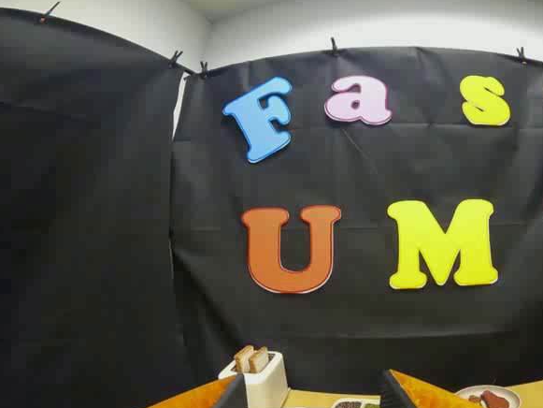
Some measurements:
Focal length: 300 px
the white toaster seen at (262, 378) z distance from camera ... 0.541 m
est. distance the point at (485, 379) to the white toaster seen at (262, 378) ... 0.667 m
less depth (the point at (327, 327) vs the point at (218, 32)) ... The point at (327, 327)
the point at (253, 405) / the point at (334, 219) distance ... 0.610 m
depth at the point at (253, 405) ... 0.508 m
farther object (the point at (476, 221) | the point at (189, 41)) ... The point at (189, 41)
depth at the point at (334, 219) ... 0.861 m
